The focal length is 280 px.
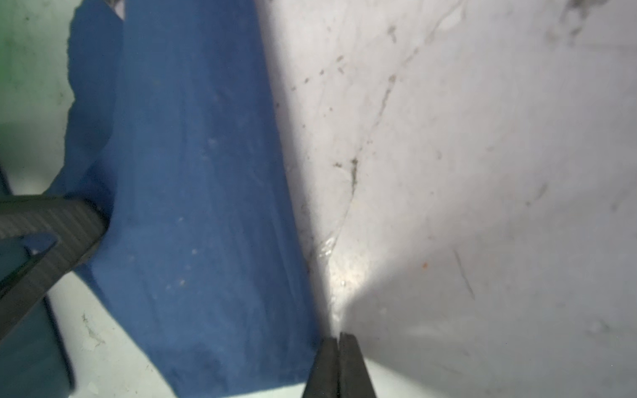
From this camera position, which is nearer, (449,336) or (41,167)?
(449,336)

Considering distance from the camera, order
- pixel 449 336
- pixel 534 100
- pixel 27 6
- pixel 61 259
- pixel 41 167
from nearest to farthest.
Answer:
1. pixel 534 100
2. pixel 449 336
3. pixel 61 259
4. pixel 27 6
5. pixel 41 167

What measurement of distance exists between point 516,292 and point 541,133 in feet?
0.125

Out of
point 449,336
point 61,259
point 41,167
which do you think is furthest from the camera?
point 41,167

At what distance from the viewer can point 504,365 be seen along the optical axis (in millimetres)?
77

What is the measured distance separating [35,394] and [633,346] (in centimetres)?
33.7

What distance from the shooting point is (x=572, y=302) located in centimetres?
6.5

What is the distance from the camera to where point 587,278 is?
6.3 centimetres

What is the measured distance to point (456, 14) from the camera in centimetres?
6.3

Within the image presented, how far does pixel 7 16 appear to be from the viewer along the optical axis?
0.161 metres

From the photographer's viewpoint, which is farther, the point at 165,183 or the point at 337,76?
the point at 165,183

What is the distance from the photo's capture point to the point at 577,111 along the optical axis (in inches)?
2.22

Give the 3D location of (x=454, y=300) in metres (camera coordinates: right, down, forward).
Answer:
(0.039, 0.027, 0.079)

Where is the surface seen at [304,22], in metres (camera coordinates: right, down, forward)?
(-0.004, -0.047, 0.079)

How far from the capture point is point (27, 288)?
0.368 feet

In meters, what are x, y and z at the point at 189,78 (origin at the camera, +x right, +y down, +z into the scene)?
(-0.038, -0.034, 0.086)

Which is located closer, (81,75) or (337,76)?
(337,76)

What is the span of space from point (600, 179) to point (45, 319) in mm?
331

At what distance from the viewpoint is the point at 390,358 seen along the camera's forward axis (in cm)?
9.5

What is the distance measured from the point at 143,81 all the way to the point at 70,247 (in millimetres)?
68

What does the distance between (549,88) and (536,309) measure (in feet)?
0.166

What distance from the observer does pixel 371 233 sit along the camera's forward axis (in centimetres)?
8.7
